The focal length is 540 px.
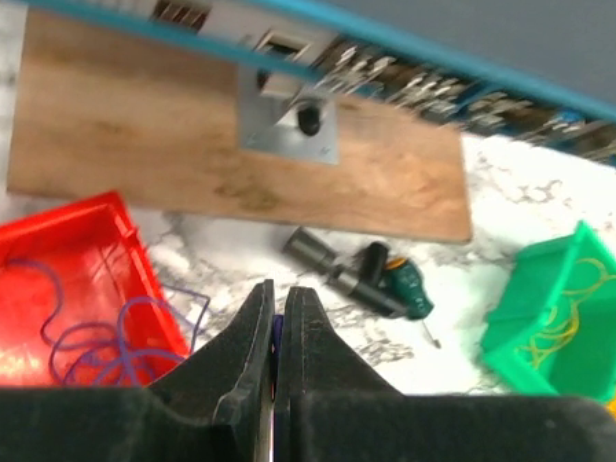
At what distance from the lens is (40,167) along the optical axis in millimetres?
385

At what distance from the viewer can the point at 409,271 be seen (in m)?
0.498

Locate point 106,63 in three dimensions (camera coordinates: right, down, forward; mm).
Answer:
(-160, -133, 426)

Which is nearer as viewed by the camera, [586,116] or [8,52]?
[586,116]

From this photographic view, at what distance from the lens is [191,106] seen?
45.3 centimetres

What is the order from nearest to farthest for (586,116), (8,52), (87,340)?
(586,116) → (87,340) → (8,52)

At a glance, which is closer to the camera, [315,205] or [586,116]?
[586,116]

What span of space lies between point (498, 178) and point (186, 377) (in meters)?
0.615

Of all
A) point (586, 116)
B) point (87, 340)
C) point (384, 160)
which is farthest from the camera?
point (384, 160)

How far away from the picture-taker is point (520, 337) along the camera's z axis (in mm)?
505

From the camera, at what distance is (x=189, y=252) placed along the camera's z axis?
435 millimetres

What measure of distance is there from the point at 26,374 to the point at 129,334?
0.229 feet

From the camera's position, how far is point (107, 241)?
1.219 ft

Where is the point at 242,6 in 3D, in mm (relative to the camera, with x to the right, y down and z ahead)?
(-20, -68, 163)

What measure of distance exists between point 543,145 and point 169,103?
12.09 inches

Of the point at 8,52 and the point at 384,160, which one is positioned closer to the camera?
the point at 8,52

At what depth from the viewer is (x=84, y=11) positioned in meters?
0.170

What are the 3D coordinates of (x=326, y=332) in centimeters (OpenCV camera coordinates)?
(0.4, 2.0, 10.6)

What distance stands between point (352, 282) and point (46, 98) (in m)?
0.285

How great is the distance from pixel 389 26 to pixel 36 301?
312 millimetres

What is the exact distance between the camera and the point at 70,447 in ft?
0.105

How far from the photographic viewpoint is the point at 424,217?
54.9 cm

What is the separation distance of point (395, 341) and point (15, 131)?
363 millimetres
